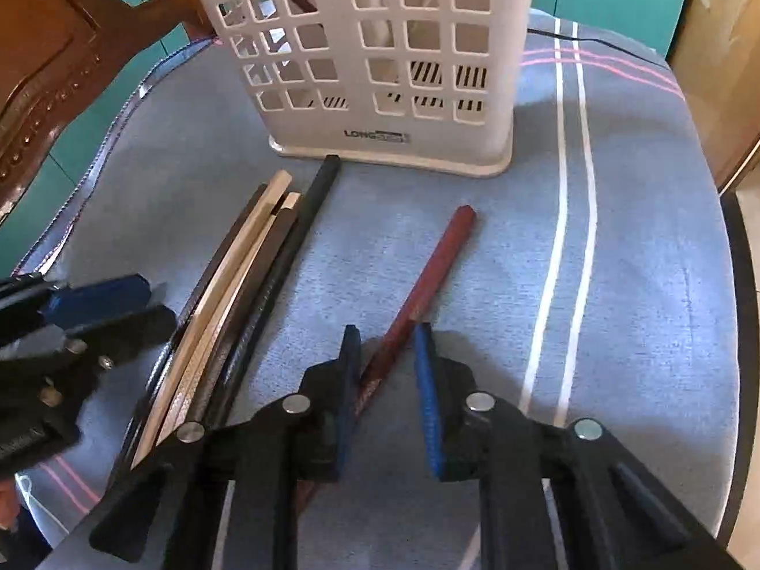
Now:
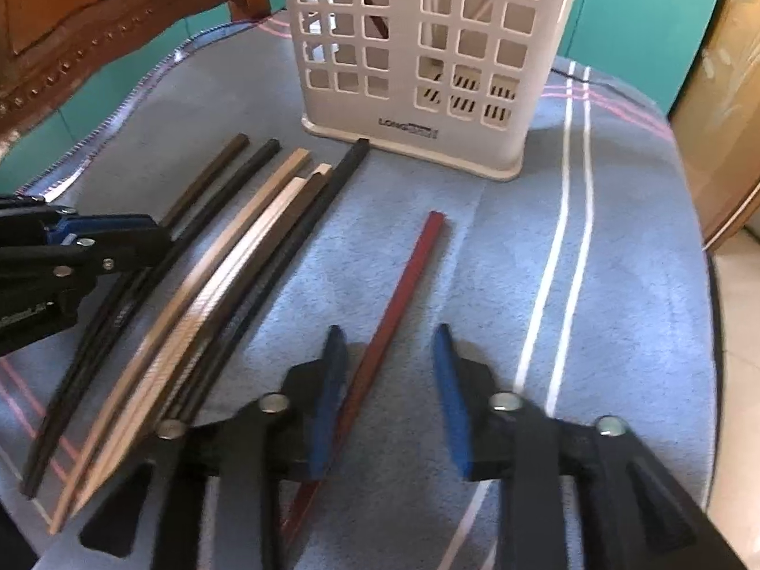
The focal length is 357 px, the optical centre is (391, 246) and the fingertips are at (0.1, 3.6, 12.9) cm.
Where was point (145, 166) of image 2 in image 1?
[124, 222]
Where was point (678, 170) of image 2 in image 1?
[689, 127]
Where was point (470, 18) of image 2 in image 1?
[416, 5]
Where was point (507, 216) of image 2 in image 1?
[500, 219]
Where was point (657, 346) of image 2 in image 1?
[674, 359]
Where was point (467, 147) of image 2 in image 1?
[445, 147]
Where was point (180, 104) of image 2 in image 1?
[147, 147]
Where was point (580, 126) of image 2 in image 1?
[574, 95]
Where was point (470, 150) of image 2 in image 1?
[449, 150]
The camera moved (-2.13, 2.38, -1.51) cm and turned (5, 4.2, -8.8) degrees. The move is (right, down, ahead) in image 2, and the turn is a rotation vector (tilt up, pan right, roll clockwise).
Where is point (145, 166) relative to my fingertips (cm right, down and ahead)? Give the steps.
Match in image 1: (124, 222)
Lens distortion: too large to triangulate
Depth ≈ 17.7 cm
Right of the camera ≈ -15.2 cm
Down from the camera ≈ -4.9 cm
Offset = (right, down, depth) - fingertips = (-15.2, -4.9, 17.7) - (0.1, 3.6, 12.9) = (-15.3, -8.5, 4.8) cm
Between the fingers? no
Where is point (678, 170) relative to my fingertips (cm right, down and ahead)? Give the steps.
Match in image 1: (689, 127)
Lens distortion: too large to triangulate
Depth ≈ 18.1 cm
Right of the camera ≈ 19.7 cm
Down from the camera ≈ -5.2 cm
Offset = (right, down, depth) - fingertips = (19.7, -5.2, 18.1) - (0.1, 3.6, 12.9) = (19.6, -8.8, 5.2) cm
Between the fingers? no
